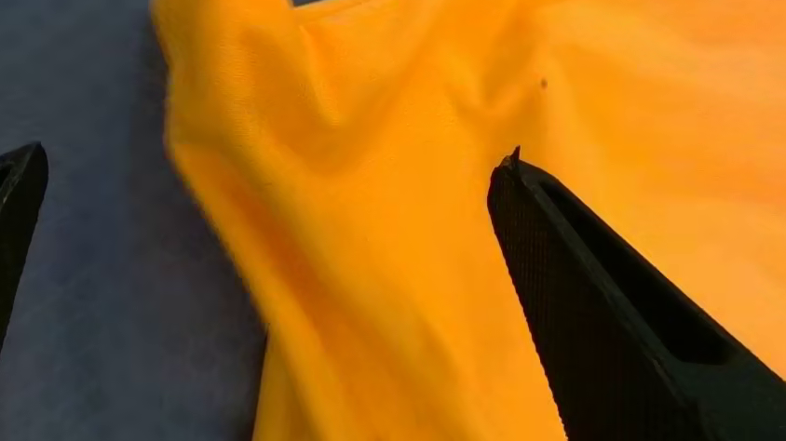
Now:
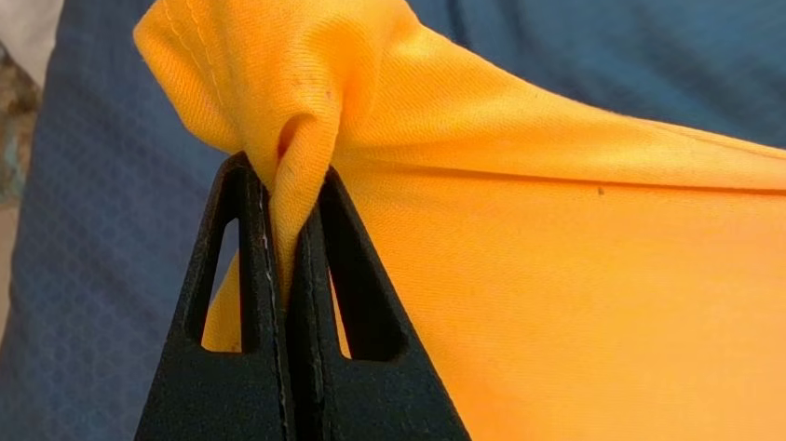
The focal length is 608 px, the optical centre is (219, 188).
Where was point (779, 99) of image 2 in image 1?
out of view
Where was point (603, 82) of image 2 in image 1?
out of view
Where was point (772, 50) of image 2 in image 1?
out of view
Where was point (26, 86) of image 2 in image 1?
out of view
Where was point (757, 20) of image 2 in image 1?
out of view
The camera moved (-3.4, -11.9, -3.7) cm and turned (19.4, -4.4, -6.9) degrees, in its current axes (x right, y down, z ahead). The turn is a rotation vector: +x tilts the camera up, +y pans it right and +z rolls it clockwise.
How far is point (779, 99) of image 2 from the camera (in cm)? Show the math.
In image 1: out of view, so can't triangulate
Depth by eye ≈ 27.0 cm
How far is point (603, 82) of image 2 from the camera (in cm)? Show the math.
In image 1: out of view, so can't triangulate
Depth by eye ≈ 26.9 cm
